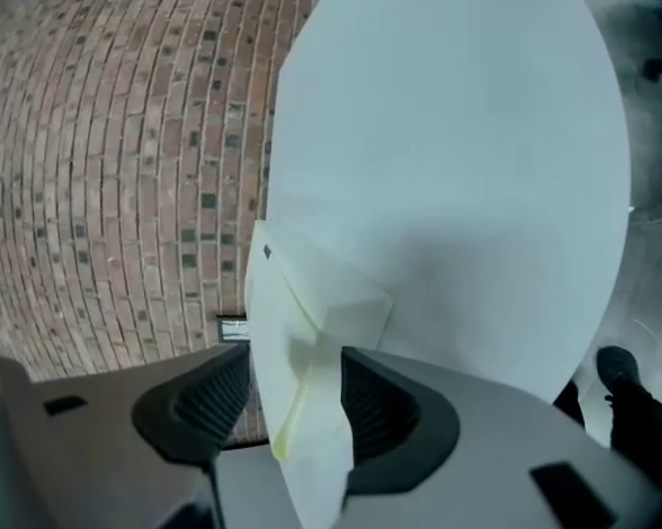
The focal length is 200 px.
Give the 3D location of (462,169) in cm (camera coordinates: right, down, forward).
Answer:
(7.7, -5.2, 10.0)

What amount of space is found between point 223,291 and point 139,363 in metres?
0.458

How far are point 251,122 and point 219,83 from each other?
0.529 feet

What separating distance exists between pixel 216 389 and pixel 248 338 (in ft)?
2.171

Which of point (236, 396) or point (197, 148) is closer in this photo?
point (236, 396)

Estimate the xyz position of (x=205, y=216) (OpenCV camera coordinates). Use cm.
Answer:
(-36.0, -13.9, 48.9)

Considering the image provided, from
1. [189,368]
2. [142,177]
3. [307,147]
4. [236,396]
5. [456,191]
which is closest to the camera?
[189,368]

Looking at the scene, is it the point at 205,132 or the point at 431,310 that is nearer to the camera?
the point at 431,310

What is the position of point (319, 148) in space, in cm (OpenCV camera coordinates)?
(-1.2, -16.1, 25.0)

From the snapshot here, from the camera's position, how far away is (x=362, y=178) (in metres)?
0.178

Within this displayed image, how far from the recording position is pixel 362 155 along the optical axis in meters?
0.175

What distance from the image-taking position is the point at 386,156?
0.150 m

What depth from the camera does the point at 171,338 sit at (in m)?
0.525

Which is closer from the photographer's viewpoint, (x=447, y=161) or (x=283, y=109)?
(x=447, y=161)

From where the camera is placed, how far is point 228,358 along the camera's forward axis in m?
0.073

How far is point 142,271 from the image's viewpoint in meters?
0.432

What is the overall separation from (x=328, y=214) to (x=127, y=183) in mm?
587

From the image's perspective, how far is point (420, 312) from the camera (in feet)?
0.427

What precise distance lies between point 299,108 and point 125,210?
54.6 cm

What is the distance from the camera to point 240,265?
1.905ft

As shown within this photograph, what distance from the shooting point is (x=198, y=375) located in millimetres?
54

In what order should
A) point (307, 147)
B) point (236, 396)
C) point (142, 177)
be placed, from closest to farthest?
point (236, 396) < point (307, 147) < point (142, 177)

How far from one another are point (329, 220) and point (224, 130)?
489 mm
